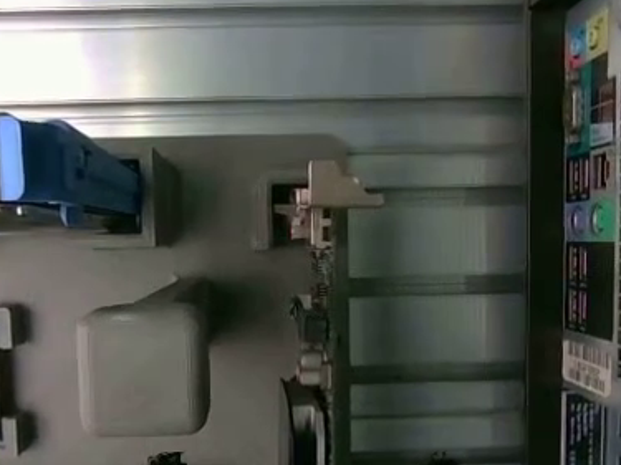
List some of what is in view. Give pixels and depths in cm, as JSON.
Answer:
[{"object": "gpu", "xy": [305, 378], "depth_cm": 21.8}]

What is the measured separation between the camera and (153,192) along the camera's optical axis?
9.56 inches

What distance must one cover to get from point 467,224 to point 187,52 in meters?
0.14

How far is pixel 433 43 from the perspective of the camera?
0.29 m

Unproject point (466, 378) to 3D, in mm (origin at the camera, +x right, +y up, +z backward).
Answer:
(70, -66, -294)

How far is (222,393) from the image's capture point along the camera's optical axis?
0.28 meters

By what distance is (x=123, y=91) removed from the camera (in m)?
0.28

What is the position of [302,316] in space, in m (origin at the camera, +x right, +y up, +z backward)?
(-0.003, -0.029, -0.224)

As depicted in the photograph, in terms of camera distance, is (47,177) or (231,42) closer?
(47,177)

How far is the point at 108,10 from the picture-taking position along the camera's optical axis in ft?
0.93

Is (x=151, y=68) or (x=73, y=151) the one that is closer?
(x=73, y=151)

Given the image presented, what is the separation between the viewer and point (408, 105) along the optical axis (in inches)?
11.49

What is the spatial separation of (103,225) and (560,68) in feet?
0.64

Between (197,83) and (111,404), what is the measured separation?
0.583ft

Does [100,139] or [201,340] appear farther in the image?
[100,139]

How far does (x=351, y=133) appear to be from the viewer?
29.0 cm

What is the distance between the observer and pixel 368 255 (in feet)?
0.96

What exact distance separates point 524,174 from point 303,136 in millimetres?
98
